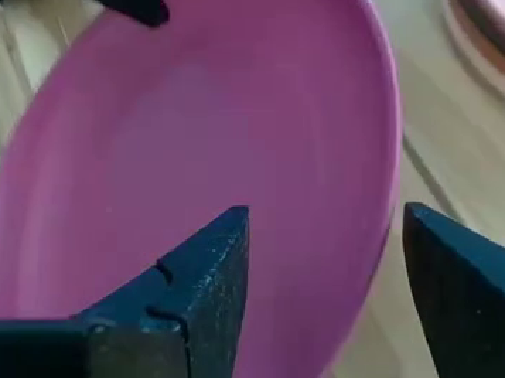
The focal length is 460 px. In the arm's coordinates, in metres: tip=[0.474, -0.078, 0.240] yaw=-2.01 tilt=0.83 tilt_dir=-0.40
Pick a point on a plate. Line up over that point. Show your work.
Plate: at (217, 111)
Where the gripper would land: (325, 246)
Error right in the image ≈ -0.039 m
Error up in the image ≈ 0.061 m
Image right, in the arm's axes = (cos(yaw), sin(yaw)) = (cos(-2.01), sin(-2.01)) = (-0.425, -0.905)
Image up, in the arm's axes = (-sin(yaw), cos(yaw)) = (0.905, -0.425)
Move = error right × image right + error up × image up = -0.039 × (-0.425, -0.905) + 0.061 × (0.905, -0.425) = (0.072, 0.009) m
Target = tip + move = (0.474, -0.078) + (0.072, 0.009) = (0.546, -0.069) m
Distance to move = √(0.072² + 0.009²) = 0.073 m
Already lined up (within 0.02 m)? 0.073 ≥ 0.02, so no
